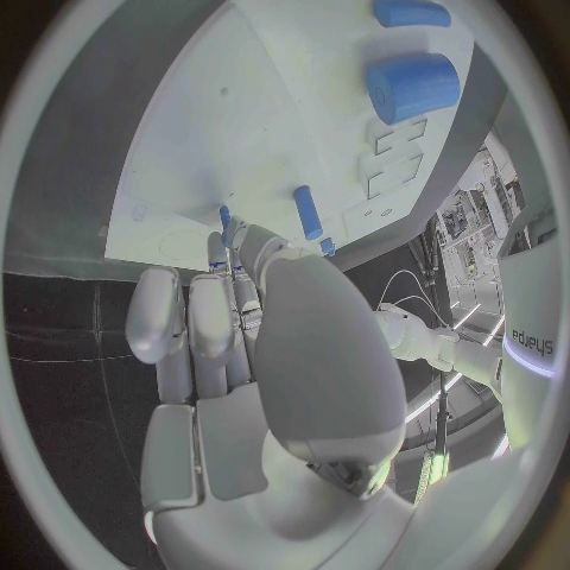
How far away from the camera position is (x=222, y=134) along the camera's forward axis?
0.285ft

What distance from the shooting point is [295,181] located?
14.6 cm

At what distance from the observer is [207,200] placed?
0.445 feet

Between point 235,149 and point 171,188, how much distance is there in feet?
0.200

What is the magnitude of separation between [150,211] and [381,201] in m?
0.297

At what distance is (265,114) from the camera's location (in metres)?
0.082

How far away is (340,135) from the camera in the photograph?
10.6 cm

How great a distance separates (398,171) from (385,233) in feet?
0.964

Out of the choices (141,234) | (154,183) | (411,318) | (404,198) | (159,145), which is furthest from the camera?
(411,318)

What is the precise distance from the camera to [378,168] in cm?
12.3

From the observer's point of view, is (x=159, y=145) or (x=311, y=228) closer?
(x=159, y=145)

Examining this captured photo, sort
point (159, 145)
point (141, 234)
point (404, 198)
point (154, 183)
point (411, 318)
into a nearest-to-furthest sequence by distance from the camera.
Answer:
point (159, 145) → point (154, 183) → point (141, 234) → point (404, 198) → point (411, 318)

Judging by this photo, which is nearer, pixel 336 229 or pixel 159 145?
pixel 159 145

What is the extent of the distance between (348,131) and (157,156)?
0.147 m

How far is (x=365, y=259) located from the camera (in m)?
0.620

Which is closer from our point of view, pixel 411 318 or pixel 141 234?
pixel 141 234

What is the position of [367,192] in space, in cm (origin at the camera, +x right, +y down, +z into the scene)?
(10.0, -8.4, 15.5)

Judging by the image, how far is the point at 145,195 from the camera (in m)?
0.100

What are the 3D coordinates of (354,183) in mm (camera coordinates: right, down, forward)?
(90, -97, 164)

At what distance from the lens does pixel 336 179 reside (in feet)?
0.508

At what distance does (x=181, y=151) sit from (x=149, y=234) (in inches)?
3.98

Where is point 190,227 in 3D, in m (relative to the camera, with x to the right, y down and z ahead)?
(-0.100, -0.052, 0.161)

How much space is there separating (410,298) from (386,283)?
0.140 m
